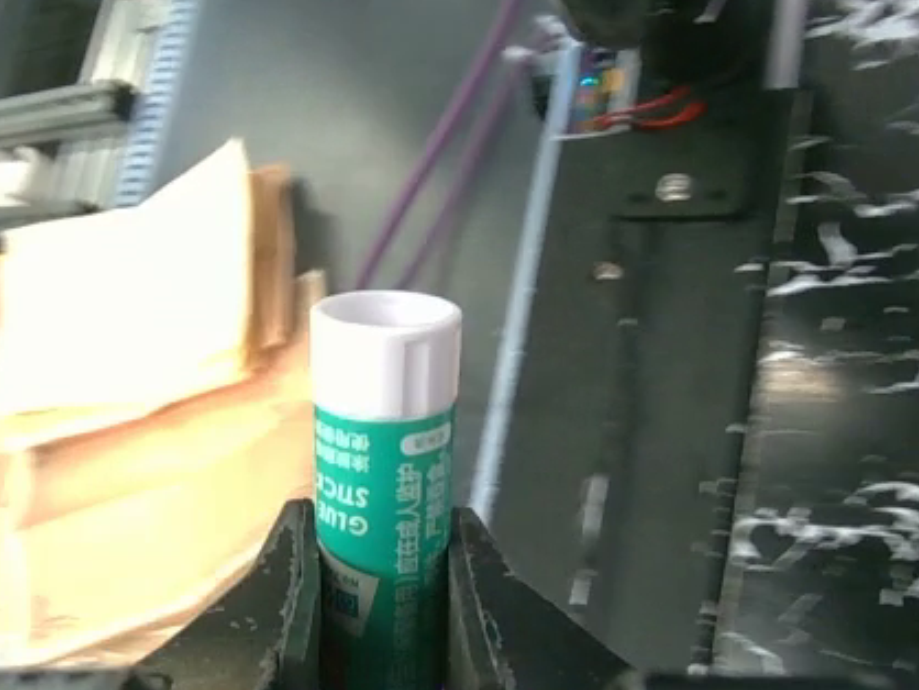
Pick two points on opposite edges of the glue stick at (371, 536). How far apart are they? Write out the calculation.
True span: about 1.8 cm
Opposite edges: (317, 536), (449, 536)
Span in pixels = 449 - 317 = 132 px
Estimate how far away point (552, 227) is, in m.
0.476
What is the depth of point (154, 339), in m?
0.552
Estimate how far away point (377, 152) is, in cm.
56.1
